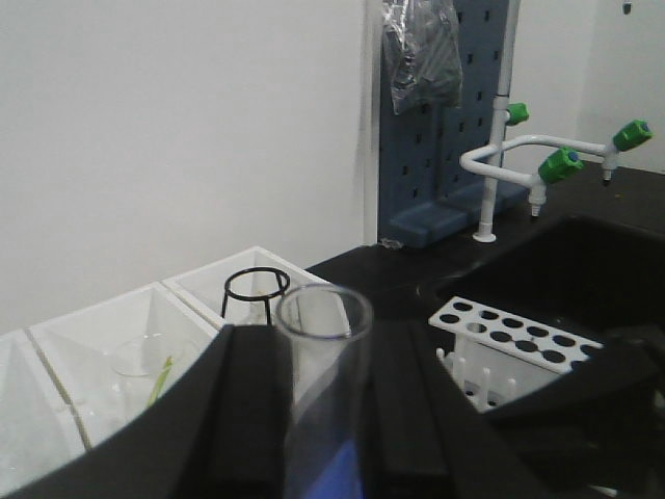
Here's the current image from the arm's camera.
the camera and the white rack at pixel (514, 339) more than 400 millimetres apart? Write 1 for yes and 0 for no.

1

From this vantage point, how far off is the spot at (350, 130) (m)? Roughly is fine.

About 0.92 metres from the camera.

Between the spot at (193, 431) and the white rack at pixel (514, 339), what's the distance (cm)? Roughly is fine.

~56 centimetres

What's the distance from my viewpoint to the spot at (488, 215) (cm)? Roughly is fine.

Somewhere near 102 centimetres.

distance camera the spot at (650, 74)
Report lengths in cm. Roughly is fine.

134 centimetres from the camera.

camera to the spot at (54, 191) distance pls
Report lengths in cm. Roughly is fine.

Close to 62 centimetres.

